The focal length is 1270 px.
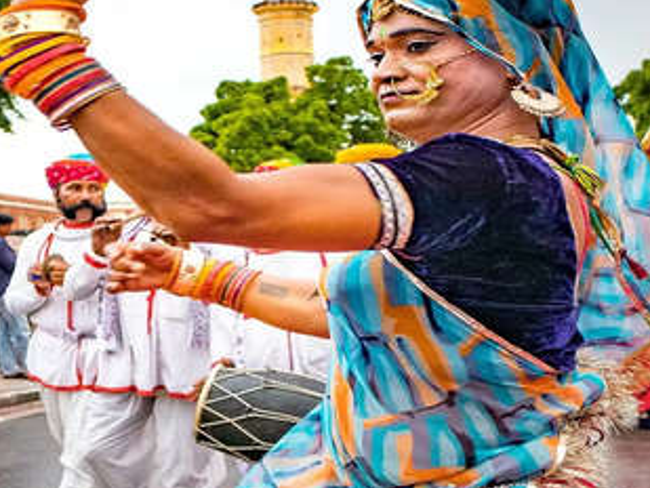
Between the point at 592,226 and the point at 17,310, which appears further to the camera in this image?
the point at 17,310

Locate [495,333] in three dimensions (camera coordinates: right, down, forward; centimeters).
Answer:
(23, 13, 181)

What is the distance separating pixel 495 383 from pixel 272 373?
1559mm

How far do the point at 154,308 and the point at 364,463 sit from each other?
500cm

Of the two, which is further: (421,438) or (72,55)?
(421,438)

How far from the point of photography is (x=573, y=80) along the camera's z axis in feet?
7.14

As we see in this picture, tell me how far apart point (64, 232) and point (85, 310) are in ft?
1.88

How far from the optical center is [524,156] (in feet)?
6.02

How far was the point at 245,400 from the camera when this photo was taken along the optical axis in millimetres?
3149

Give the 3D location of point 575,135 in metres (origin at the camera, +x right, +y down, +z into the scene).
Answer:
(0.39, -0.17, 2.09)

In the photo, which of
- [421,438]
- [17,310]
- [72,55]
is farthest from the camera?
[17,310]

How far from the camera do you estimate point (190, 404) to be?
652cm

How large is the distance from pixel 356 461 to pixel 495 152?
498 millimetres

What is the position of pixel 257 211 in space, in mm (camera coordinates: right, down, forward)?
(-82, -39, 1531)

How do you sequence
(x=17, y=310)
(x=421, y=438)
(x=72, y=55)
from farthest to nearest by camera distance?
(x=17, y=310), (x=421, y=438), (x=72, y=55)

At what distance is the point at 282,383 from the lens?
3.23 metres

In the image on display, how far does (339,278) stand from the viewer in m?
1.85

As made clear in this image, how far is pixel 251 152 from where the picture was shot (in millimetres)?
47618

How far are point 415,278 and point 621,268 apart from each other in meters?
0.52

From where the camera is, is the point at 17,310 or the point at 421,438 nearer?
the point at 421,438

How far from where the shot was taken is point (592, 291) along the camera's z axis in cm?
210

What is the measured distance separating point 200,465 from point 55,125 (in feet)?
17.1

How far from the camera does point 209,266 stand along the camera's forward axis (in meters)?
2.32
